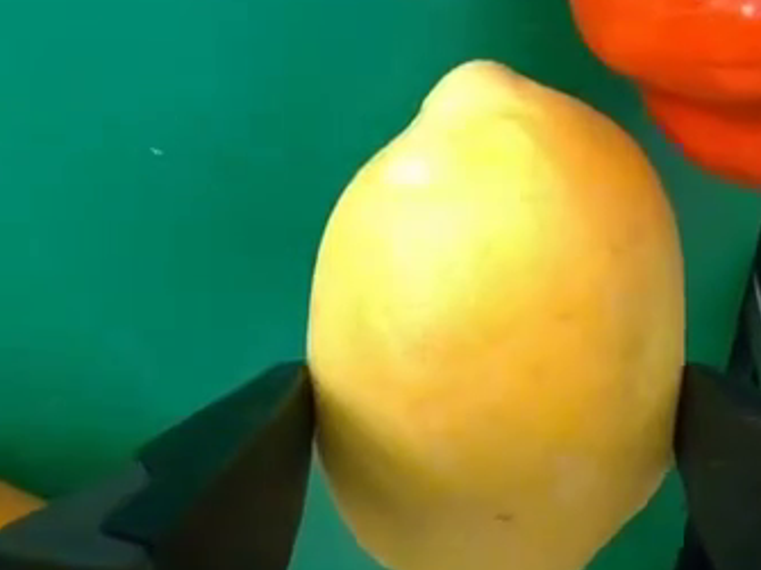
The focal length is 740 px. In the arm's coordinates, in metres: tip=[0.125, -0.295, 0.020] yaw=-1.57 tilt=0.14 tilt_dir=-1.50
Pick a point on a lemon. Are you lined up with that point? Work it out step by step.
Lemon: pixel (496, 330)
Spot straight below the gripper: (502, 401)
Gap right in the image ≈ -0.005 m
Gap up in the image ≈ 0.019 m
Image right, in the arm's axes = (cos(yaw), sin(yaw)) = (cos(-1.57), sin(-1.57)) = (0.001, -1.000)
Image up, in the arm's axes = (-sin(yaw), cos(yaw)) = (1.000, 0.001)
Move = gap right × image right + gap up × image up = -0.005 × (0.001, -1.000) + 0.019 × (1.000, 0.001) = (0.019, 0.005) m
Goal = tip + move = (0.125, -0.295) + (0.019, 0.005) = (0.144, -0.290) m
Distance to move = √(0.019² + 0.005²) = 0.01965 m
Lined up (within 0.02 m)? 0.01965 < 0.02, so yes
